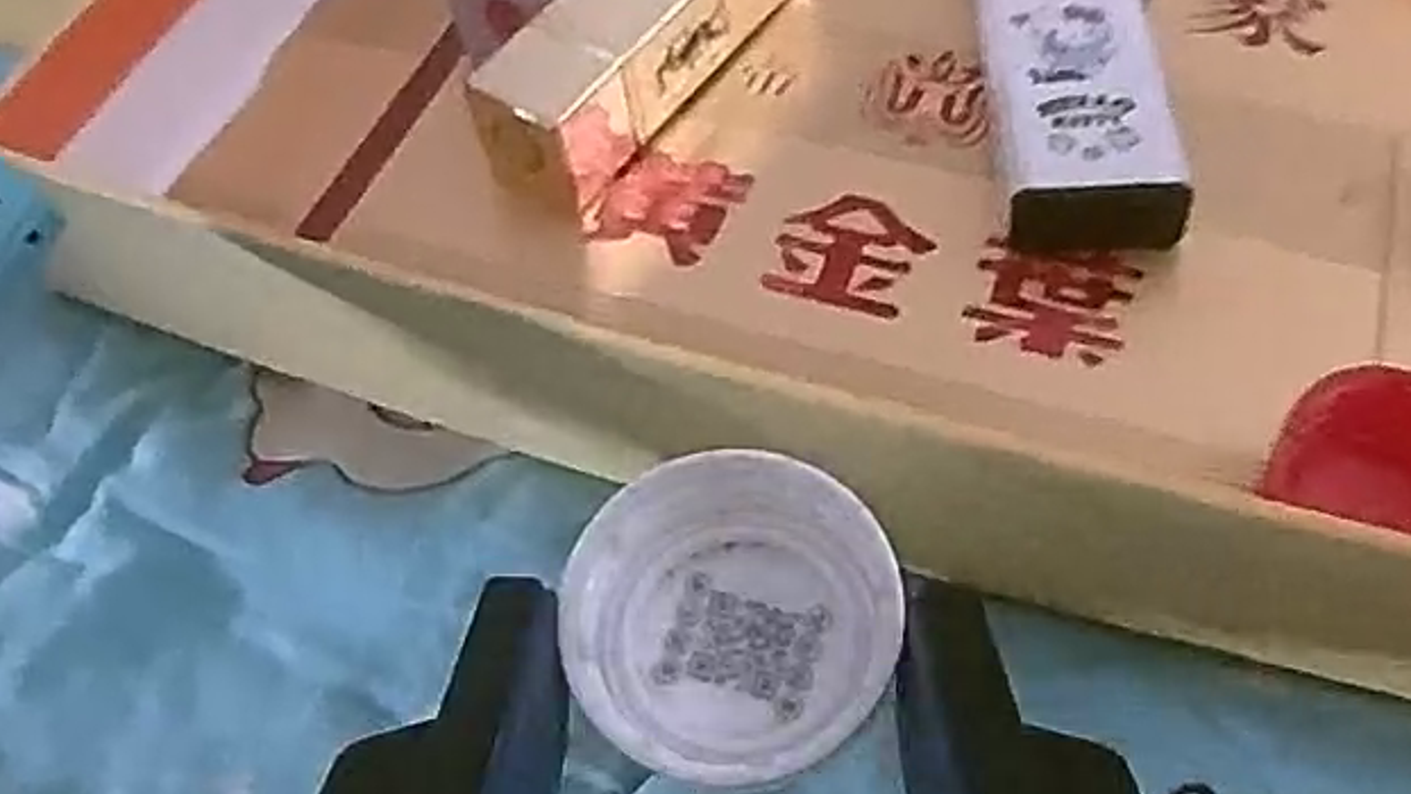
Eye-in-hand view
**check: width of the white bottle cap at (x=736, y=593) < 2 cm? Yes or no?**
No.

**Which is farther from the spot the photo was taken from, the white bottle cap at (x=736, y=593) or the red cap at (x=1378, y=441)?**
The red cap.

